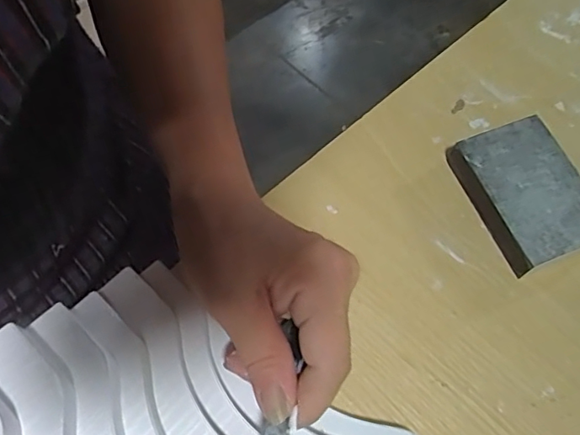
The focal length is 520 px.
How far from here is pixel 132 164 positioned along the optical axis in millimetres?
493

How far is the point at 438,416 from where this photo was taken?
296mm

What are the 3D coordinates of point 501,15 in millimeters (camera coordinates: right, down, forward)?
(185, -177, 446)

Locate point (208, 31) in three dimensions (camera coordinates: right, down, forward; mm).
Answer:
(-49, -112, 312)

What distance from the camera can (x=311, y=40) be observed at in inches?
62.56

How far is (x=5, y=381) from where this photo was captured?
196 mm

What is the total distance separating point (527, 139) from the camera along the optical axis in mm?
345

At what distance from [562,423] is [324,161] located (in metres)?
0.220

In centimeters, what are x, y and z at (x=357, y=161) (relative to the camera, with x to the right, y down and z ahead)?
(4.8, -4.0, 36.6)

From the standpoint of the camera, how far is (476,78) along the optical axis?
1.339 feet

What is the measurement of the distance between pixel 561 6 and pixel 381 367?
352mm

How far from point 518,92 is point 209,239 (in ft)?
0.946

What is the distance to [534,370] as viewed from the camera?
308 mm

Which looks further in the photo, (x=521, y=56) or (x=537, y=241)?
(x=521, y=56)

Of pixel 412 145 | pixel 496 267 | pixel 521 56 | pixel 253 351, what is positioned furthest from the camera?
pixel 521 56

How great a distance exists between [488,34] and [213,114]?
280 millimetres

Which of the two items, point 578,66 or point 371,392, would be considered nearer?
point 371,392

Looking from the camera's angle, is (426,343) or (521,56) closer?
(426,343)

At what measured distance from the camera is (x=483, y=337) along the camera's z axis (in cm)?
31.5

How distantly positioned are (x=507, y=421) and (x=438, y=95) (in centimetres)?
23.5

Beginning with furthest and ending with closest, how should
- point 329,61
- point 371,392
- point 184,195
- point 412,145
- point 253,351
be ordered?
1. point 329,61
2. point 412,145
3. point 371,392
4. point 184,195
5. point 253,351

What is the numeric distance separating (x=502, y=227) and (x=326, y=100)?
1166mm

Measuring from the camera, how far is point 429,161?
0.365 metres
